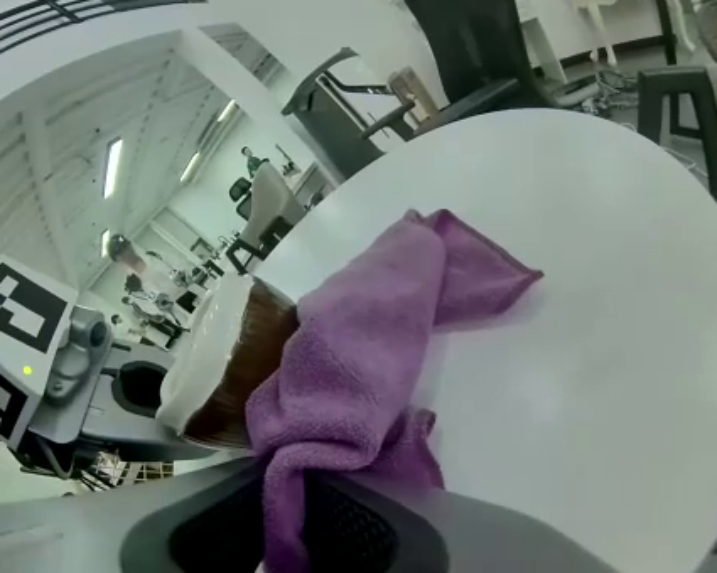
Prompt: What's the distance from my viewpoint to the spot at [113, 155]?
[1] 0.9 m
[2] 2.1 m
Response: [2] 2.1 m

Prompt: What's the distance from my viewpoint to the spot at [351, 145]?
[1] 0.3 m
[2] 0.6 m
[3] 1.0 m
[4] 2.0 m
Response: [4] 2.0 m

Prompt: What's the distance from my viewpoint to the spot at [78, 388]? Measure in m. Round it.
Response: 0.1 m

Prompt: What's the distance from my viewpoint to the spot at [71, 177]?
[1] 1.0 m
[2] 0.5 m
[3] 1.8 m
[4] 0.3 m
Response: [3] 1.8 m

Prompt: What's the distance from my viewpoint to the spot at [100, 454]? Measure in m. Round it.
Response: 0.1 m

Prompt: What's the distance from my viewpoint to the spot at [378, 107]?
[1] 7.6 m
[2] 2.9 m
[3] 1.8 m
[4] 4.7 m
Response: [3] 1.8 m

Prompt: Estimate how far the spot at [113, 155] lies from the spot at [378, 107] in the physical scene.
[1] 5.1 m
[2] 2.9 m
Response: [2] 2.9 m

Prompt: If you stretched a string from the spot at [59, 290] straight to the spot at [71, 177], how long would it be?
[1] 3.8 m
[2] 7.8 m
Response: [1] 3.8 m

